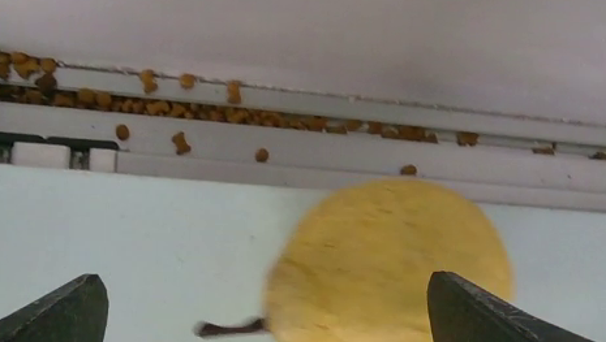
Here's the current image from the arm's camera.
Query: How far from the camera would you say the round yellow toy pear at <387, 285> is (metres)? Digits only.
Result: 0.183
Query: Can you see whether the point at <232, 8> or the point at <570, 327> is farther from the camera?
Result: point at <570, 327>
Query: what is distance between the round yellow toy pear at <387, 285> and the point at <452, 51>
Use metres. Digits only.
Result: 0.092
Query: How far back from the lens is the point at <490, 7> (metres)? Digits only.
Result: 0.179
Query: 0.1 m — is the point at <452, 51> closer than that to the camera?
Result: nope
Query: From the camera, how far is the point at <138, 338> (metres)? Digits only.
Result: 0.206
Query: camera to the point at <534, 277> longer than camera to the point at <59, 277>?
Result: yep
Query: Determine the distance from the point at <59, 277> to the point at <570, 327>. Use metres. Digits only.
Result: 0.217
